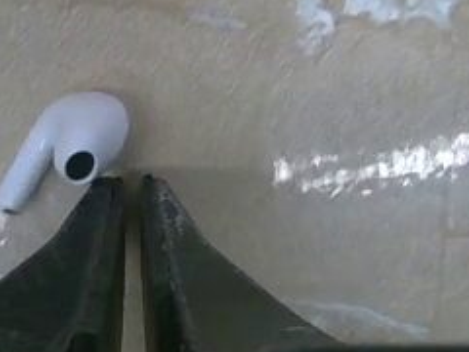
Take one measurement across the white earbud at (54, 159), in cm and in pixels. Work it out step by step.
Real span: about 3.2 cm
Endpoints: (5, 209), (117, 97)
Apparent span = sqrt((117 - 5)^2 + (209 - 97)^2) = 158 px
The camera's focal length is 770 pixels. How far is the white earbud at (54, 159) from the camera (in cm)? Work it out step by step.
Depth = focal length * real span / apparent span = 770 * 3.2 / 158 = 15.6 cm
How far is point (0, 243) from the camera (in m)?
0.155
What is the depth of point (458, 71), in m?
0.145
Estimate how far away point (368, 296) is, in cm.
15.4
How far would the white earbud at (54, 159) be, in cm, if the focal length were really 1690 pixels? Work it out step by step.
Depth = focal length * real span / apparent span = 1690 * 3.2 / 158 = 34.2 cm
